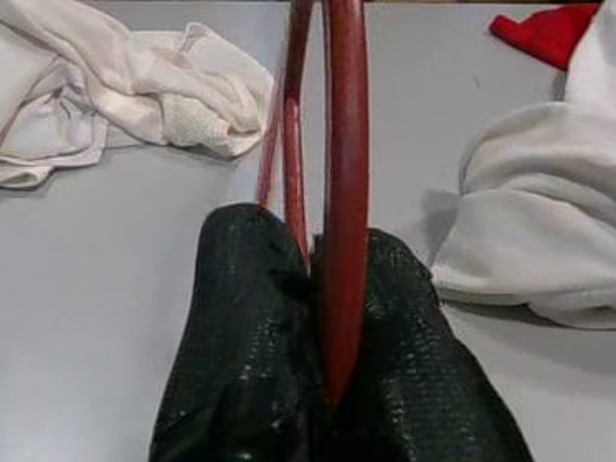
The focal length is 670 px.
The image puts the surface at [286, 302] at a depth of 68 millimeters.
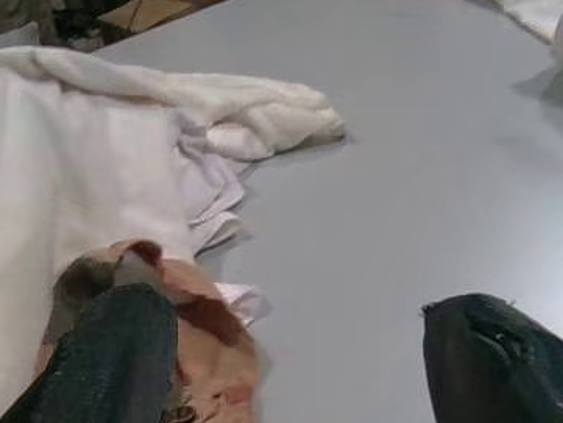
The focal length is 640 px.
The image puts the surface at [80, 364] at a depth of 71 millimeters.
